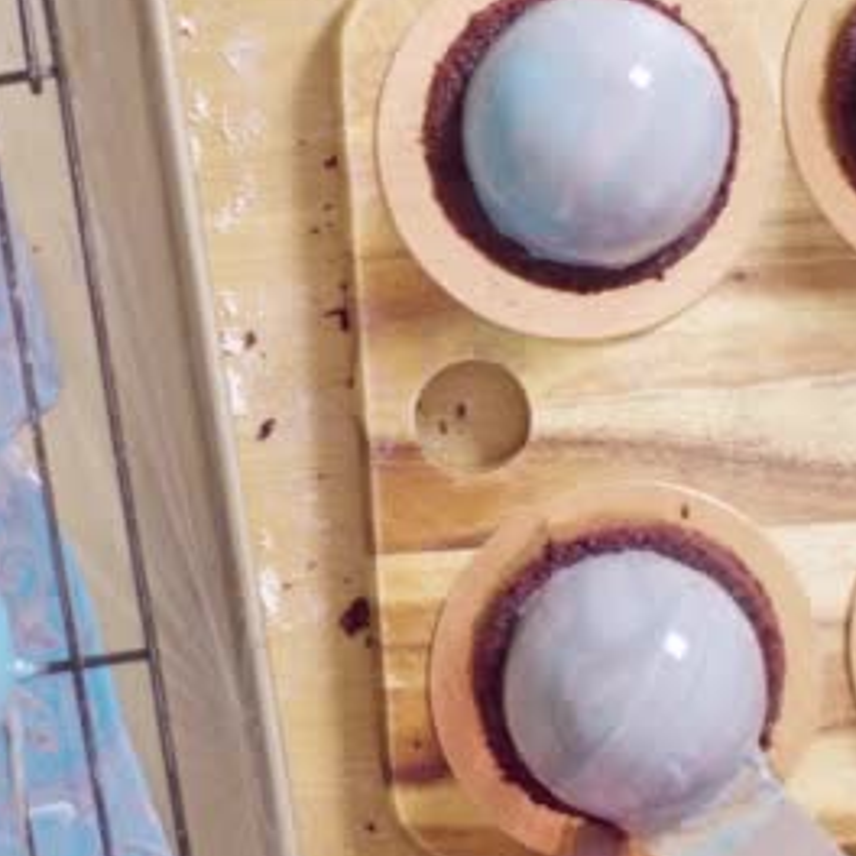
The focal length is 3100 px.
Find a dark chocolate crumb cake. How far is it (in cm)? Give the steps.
Pixel: (455, 150)
Edges: (458, 37), (650, 277)
Size in pixels = √((650 - 458)² + (277 - 37)²) = 307 px
Physical size ≈ 7.0 cm
Distance from the camera = focal length · physical size / size in pixels = 3100 · 7.0 / 307 = 70.7 cm
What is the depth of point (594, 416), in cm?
71.4
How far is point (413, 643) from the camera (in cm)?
71.7
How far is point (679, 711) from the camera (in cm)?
67.2
